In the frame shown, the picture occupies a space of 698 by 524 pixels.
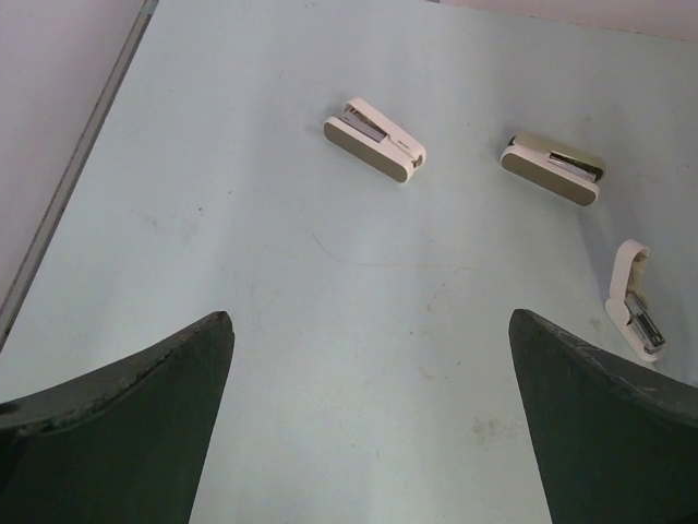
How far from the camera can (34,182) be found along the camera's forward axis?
0.469 m

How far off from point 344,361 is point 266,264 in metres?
0.113

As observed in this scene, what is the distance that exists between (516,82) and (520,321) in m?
0.503

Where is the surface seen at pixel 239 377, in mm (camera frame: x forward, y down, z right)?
(385, 93, -88)

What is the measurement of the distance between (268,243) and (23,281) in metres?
0.226

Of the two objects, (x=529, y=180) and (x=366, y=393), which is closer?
(x=366, y=393)

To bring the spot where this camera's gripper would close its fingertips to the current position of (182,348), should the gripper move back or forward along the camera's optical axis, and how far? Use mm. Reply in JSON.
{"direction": "back", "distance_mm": 37}

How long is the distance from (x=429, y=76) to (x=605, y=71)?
234 millimetres

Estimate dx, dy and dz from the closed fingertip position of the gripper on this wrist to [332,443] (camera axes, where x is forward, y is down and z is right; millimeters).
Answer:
(216, 123, -20)

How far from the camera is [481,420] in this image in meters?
0.376

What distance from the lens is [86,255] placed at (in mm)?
427

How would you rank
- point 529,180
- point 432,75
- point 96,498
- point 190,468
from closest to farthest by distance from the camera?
point 96,498
point 190,468
point 529,180
point 432,75

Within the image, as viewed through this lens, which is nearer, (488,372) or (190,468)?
(190,468)

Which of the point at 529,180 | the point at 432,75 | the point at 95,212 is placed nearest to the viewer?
the point at 95,212

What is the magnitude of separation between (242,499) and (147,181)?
0.987 feet

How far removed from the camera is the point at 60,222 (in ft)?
1.449

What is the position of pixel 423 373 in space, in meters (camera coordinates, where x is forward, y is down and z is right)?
(0.392, 0.094, 0.063)

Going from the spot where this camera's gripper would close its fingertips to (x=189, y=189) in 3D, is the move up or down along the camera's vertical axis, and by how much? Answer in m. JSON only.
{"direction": "up", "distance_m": 0.088}

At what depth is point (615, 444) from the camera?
3.19 inches

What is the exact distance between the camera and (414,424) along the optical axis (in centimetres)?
37.3

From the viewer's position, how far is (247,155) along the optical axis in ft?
1.587

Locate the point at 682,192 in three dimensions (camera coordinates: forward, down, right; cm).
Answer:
(49.2, -7.7, 36.9)

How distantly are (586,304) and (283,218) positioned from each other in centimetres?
29.8

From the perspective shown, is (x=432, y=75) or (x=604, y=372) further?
(x=432, y=75)

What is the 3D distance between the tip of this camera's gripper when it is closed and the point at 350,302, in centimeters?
26.9

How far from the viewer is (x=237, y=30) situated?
567mm

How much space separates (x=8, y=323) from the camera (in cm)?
41.3
